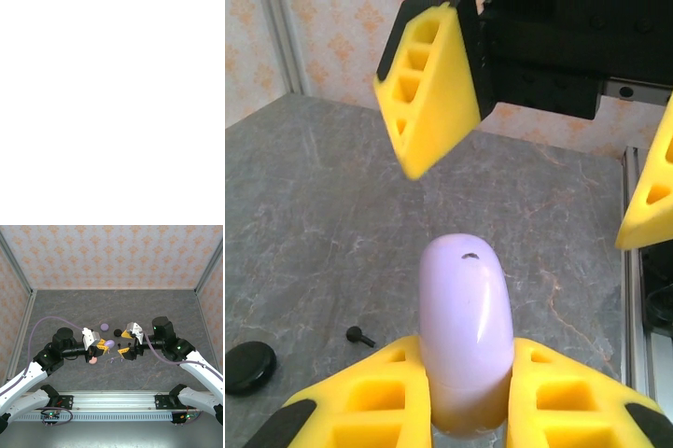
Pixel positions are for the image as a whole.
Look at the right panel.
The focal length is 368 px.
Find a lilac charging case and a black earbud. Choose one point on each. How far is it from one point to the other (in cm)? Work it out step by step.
Lilac charging case: at (464, 327), depth ≈ 7.1 cm
Black earbud: at (354, 333), depth ≈ 36.9 cm
Gap across the image ≈ 14.3 cm
Depth gap = 36.9 - 7.1 = 29.8 cm
Straight-line distance = sqrt(gap across the image^2 + depth gap^2) = sqrt(14.3^2 + 29.8^2) = 33.1 cm
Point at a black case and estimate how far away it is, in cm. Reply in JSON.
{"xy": [245, 367], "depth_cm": 32.6}
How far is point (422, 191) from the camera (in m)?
0.560
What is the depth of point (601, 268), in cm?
46.6
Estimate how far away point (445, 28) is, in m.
0.135
